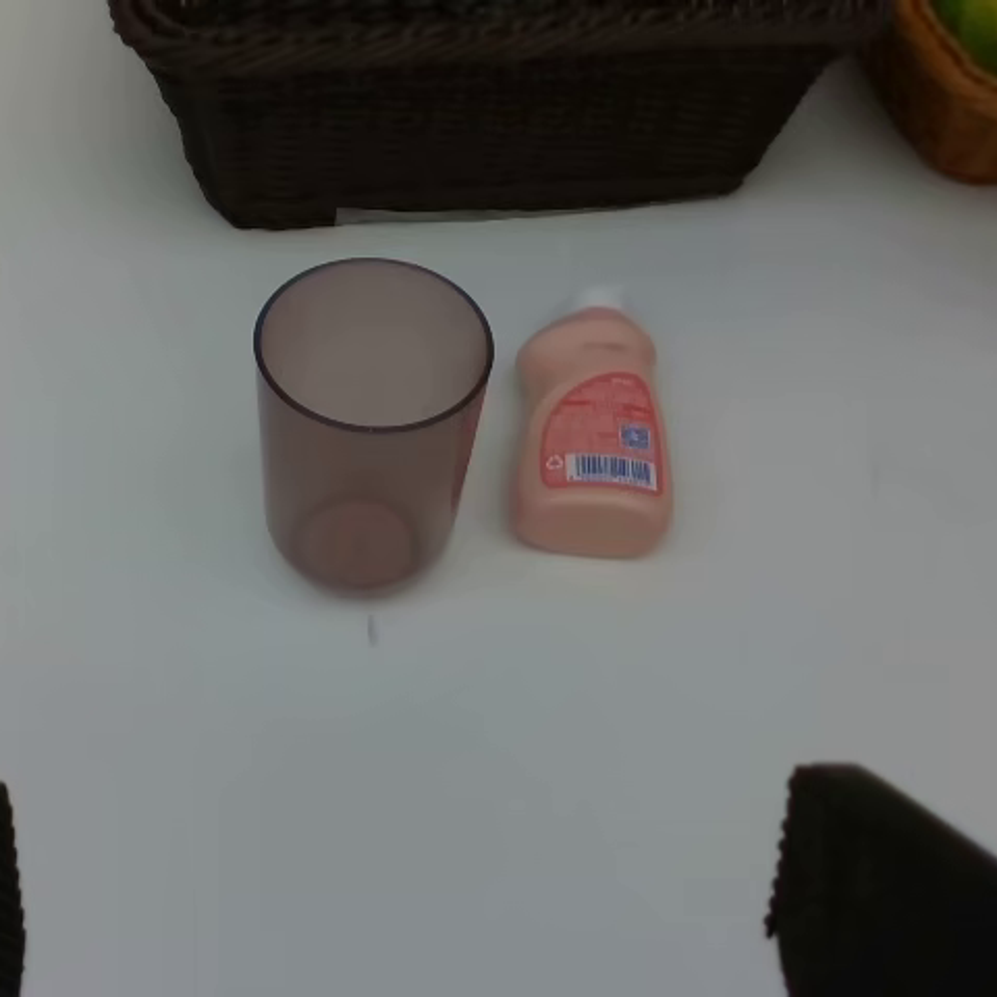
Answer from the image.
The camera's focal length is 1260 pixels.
Input: left shift needed to align gripper with the pink bottle near (593, 489)? Write 1 for yes and 0 for no.
Output: 0
Input: Is the mauve cup near (372, 347) less than 46 centimeters away from the gripper tips or not? Write 1 for yes and 0 for no.
Output: 1
Input: Along the tool's pointing axis, how far past the tip is the pink bottle near (593, 489)? (in centimeters)
Output: 28.2
